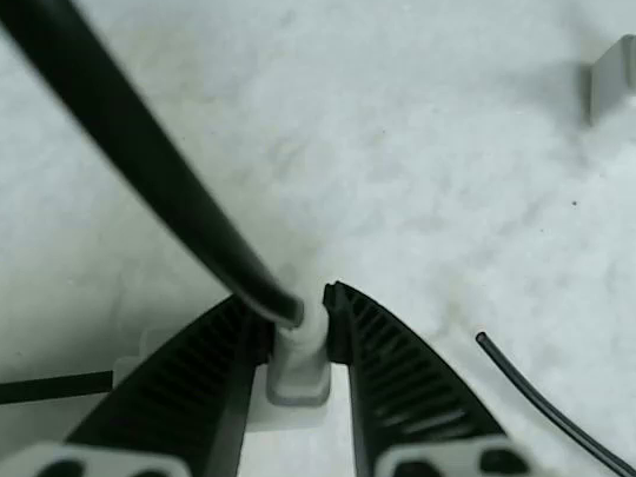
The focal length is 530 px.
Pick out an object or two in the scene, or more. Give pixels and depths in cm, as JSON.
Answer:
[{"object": "small white plug", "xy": [295, 368], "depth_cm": 12.1}]

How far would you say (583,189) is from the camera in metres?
0.181

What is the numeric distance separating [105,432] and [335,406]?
0.082 m

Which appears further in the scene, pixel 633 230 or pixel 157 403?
pixel 633 230

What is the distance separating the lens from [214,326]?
0.114 m

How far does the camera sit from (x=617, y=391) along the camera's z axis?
163mm

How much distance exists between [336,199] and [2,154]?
0.343 feet

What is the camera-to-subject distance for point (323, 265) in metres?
0.164

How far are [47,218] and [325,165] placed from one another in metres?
0.087

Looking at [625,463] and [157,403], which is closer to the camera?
[157,403]

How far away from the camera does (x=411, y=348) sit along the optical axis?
4.25 inches

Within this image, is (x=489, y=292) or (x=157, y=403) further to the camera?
(x=489, y=292)

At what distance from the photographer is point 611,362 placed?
0.165m

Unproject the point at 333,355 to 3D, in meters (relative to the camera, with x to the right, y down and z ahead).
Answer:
(0.004, 0.026, 0.120)

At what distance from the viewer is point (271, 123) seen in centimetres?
17.7

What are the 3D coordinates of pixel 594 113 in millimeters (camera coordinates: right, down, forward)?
(95, -43, 184)

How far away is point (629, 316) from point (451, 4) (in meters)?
0.124

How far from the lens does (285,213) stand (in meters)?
0.168
